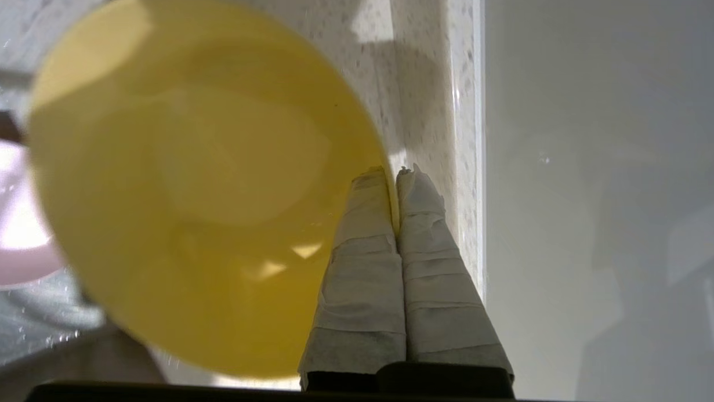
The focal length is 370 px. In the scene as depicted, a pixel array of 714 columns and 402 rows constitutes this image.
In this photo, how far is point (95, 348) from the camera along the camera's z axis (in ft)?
1.235

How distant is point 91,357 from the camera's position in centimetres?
36.9

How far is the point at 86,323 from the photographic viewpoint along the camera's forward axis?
1.222ft

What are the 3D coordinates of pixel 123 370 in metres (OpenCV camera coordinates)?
(-0.232, 0.169, 0.363)

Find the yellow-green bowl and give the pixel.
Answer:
[200, 185]

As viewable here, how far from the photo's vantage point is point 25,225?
333 millimetres

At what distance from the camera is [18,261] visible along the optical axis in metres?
0.329

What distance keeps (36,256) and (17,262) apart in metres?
0.015

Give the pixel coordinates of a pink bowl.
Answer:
(9,221)

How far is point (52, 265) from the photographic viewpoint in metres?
0.331

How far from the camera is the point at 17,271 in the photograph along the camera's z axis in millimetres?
324

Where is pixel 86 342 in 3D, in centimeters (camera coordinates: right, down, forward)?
(-27.9, 14.6, 37.6)

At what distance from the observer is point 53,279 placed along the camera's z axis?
35.5 cm
